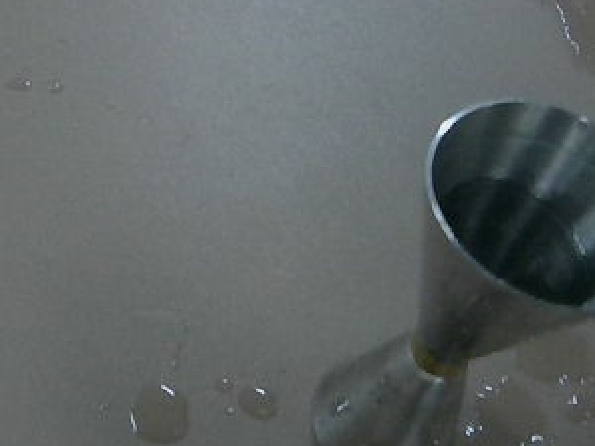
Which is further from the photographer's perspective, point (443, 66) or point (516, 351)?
point (443, 66)

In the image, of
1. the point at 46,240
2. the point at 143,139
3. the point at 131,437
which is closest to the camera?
the point at 131,437

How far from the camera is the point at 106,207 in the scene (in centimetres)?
29.3

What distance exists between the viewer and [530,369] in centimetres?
29.7

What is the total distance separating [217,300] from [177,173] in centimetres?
4.8

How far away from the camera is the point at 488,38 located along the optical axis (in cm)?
37.2

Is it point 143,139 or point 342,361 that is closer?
point 342,361

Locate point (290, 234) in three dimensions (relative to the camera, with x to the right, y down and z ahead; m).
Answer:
(-0.002, 0.004, 0.303)

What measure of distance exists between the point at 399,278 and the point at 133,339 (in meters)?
0.088

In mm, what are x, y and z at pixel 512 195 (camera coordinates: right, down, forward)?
(45, -6, 201)

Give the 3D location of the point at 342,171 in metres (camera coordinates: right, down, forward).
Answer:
(0.015, -0.018, 0.322)

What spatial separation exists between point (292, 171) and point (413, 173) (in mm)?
43

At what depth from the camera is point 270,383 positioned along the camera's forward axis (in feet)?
0.901

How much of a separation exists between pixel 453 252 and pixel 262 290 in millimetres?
123

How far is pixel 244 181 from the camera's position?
0.310 meters

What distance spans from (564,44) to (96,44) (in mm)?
187

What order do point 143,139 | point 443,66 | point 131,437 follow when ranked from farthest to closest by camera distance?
point 443,66, point 143,139, point 131,437

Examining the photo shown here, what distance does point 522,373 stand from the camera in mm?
295

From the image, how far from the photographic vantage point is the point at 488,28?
1.234ft

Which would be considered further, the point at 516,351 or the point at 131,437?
the point at 516,351

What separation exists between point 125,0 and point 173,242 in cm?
10.8

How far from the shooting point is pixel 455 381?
238mm

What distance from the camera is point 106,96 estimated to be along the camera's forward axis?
317 mm
